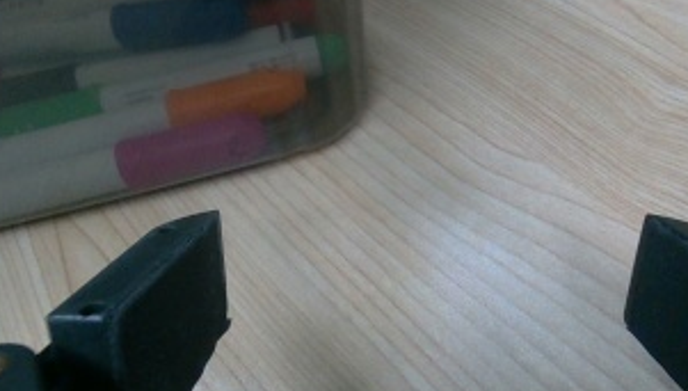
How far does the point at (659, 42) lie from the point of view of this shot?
0.187 meters
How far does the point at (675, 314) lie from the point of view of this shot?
0.078 meters
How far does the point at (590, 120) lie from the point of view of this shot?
0.168 meters
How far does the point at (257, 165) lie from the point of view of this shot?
0.181 meters
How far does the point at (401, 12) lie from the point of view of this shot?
0.226 meters
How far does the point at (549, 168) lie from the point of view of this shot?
0.159 meters
